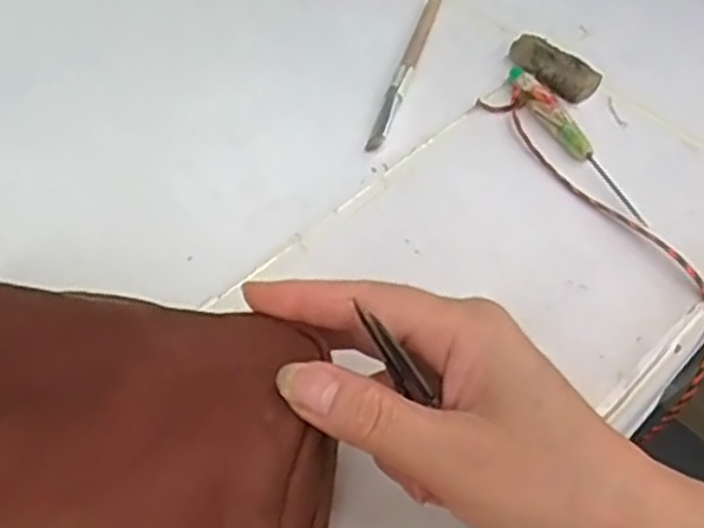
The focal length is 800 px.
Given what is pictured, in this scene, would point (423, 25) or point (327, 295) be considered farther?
point (423, 25)

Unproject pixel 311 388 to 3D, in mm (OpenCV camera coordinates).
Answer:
(-13, 39, 249)

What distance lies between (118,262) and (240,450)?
15.5 centimetres

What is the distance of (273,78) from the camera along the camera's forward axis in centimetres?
45.4

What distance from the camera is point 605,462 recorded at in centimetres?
23.3

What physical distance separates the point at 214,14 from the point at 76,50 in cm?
8.6

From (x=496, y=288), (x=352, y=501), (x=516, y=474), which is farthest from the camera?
(x=496, y=288)

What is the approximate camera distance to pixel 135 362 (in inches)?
9.82

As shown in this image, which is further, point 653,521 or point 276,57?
point 276,57

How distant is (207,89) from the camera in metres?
0.449

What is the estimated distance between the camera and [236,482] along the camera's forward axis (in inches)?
9.37

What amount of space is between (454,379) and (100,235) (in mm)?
206

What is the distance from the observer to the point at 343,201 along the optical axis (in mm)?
393

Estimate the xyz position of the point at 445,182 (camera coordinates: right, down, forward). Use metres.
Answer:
(0.047, -0.040, 0.396)

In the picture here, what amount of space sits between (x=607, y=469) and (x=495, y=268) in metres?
0.145

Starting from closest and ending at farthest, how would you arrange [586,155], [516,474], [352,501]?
[516,474] < [352,501] < [586,155]

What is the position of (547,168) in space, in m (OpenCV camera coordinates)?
(0.099, -0.048, 0.403)

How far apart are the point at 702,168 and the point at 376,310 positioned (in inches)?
8.98

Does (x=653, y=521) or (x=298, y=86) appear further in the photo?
(x=298, y=86)

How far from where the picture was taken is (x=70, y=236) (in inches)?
14.80

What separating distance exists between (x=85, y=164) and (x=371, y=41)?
0.579ft

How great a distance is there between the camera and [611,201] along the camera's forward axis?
38.4cm

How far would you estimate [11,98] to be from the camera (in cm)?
43.7
